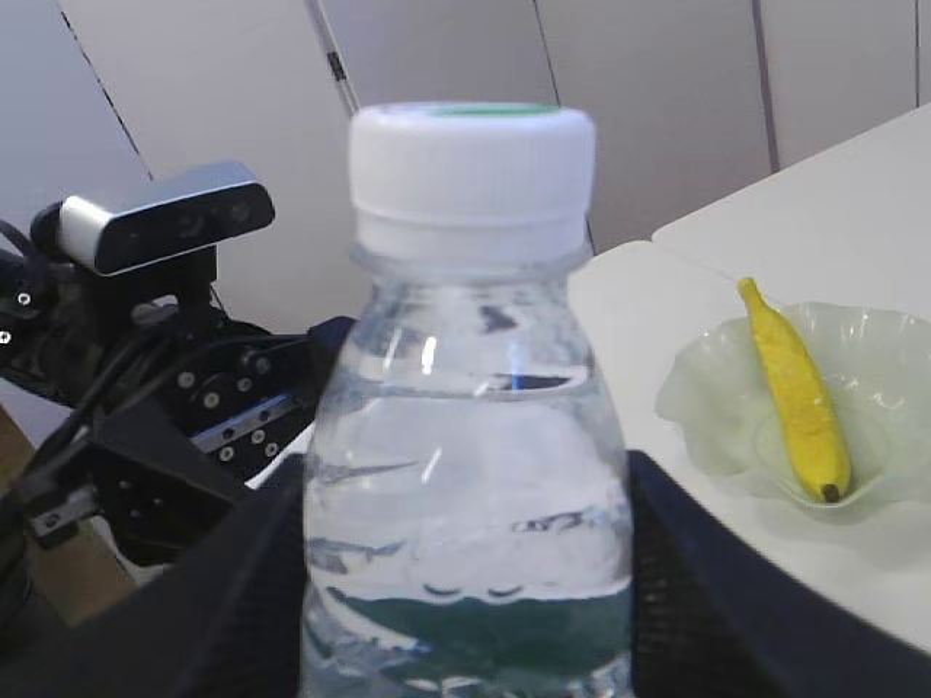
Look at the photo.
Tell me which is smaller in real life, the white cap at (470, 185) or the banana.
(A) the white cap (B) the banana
(A) the white cap
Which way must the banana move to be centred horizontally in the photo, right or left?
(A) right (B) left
(B) left
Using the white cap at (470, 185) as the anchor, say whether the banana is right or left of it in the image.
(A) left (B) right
(B) right
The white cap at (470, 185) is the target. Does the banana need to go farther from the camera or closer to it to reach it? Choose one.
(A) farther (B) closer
(B) closer
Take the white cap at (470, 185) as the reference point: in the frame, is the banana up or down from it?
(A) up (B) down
(B) down
